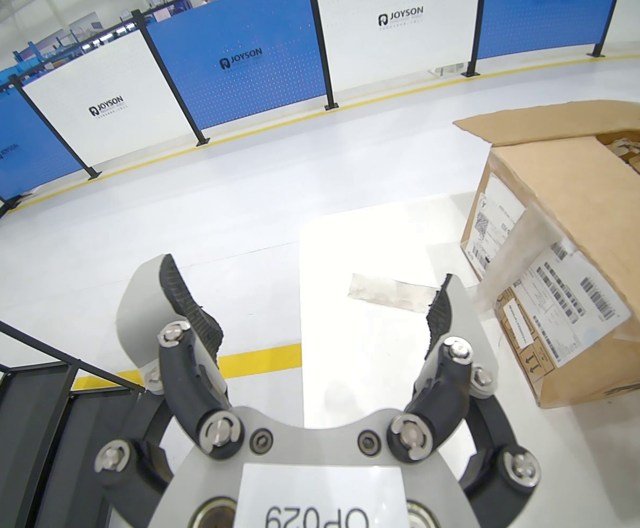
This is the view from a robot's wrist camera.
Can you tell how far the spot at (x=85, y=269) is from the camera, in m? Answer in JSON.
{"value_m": 1.625}

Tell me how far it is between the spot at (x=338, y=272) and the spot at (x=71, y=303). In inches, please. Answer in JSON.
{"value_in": 74.0}

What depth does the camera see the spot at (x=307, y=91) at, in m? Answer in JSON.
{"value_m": 2.516}

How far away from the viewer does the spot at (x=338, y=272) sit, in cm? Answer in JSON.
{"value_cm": 41.1}

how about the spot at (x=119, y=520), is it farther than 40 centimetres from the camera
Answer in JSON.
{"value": true}

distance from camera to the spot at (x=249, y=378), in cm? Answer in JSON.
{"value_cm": 98.3}

